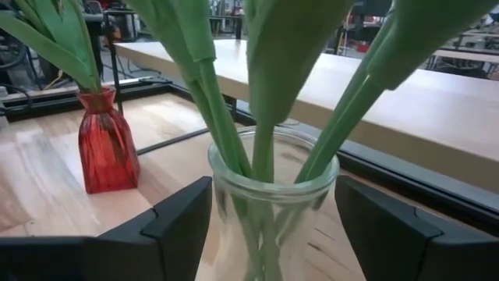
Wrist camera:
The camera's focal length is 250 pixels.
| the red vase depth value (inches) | 10.6 |
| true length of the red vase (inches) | 4.2 |
